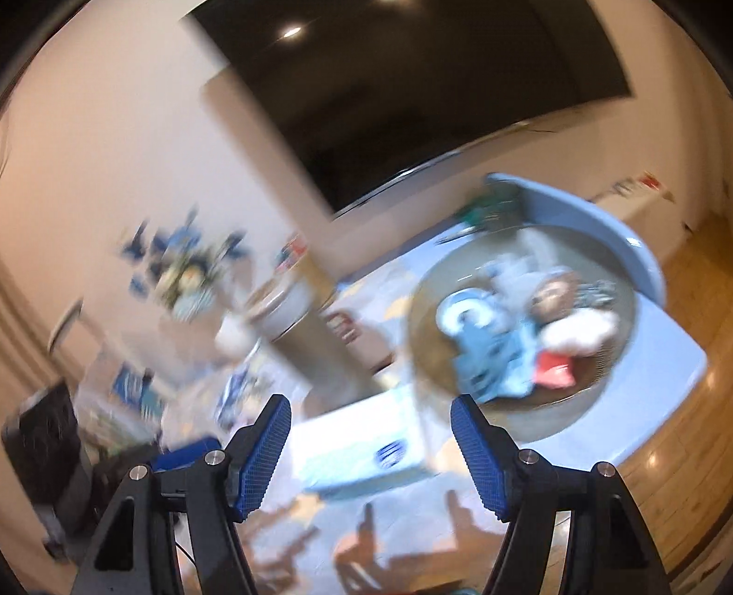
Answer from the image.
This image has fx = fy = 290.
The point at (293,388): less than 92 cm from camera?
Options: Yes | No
Yes

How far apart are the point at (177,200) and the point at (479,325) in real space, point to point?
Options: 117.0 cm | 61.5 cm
61.5 cm

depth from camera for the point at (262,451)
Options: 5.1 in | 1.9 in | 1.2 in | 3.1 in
3.1 in

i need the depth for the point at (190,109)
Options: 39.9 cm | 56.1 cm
39.9 cm

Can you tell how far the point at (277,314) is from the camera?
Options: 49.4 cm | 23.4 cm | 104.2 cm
23.4 cm

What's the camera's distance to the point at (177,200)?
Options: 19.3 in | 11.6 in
19.3 in

